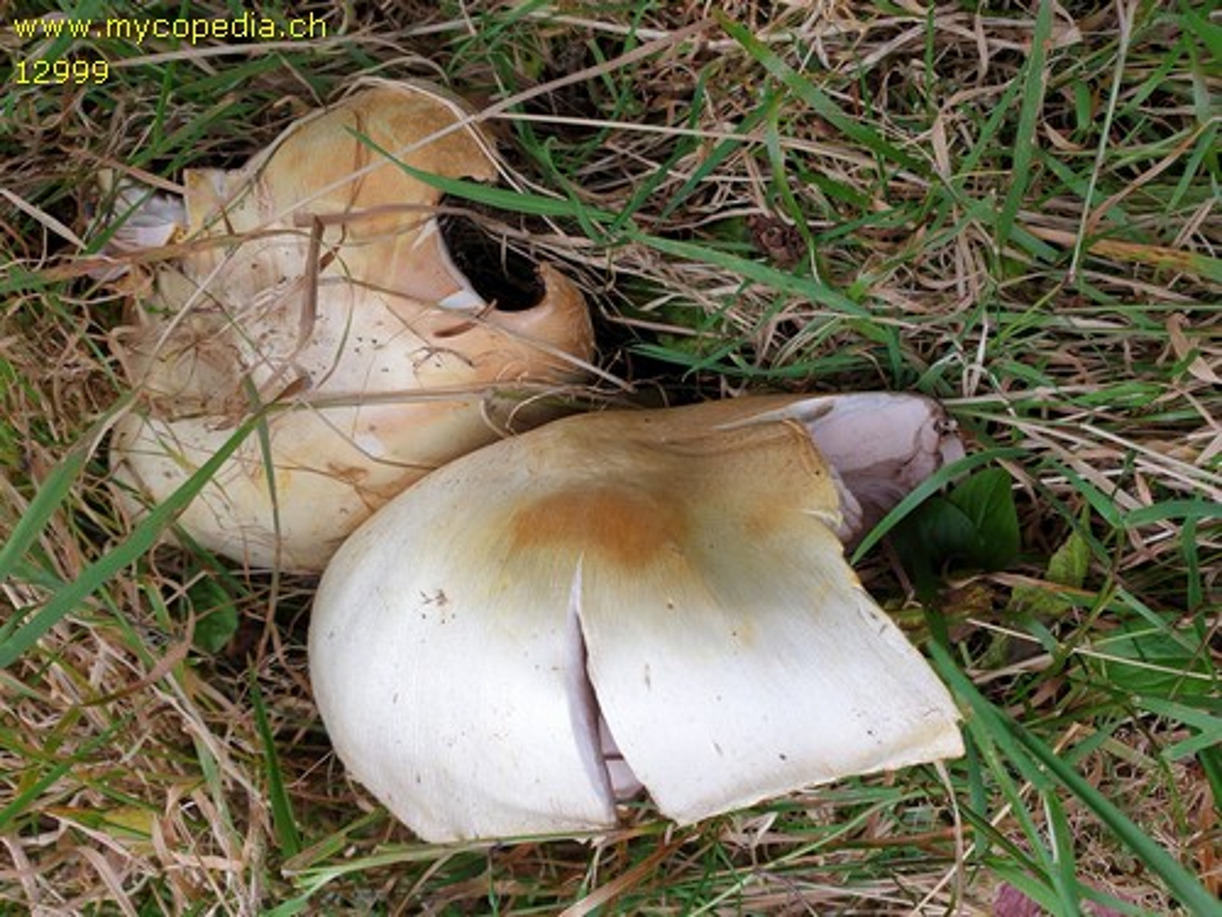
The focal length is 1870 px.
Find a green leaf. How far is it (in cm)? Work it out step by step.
Pixel: (961, 529)
Edges: (905, 563), (1013, 500)
Size in pixels = √((1013 − 905)² + (563 − 500)²) = 125 px
Actual size ≈ 2.7 cm
Depth = focal length × actual size ÷ size in pixels = 1870 × 2.7 ÷ 125 = 40.4 cm
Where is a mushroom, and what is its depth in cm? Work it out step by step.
Pixel: (629, 619)
Edges: (316, 698), (956, 453)
Size in pixels = √((956 − 316)² + (698 − 453)²) = 685 px
Actual size ≈ 13.0 cm
Depth = focal length × actual size ÷ size in pixels = 1870 × 13.0 ÷ 685 = 35.5 cm
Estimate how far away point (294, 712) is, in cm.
44.4
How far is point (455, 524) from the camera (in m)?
0.366
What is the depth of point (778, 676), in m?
0.344
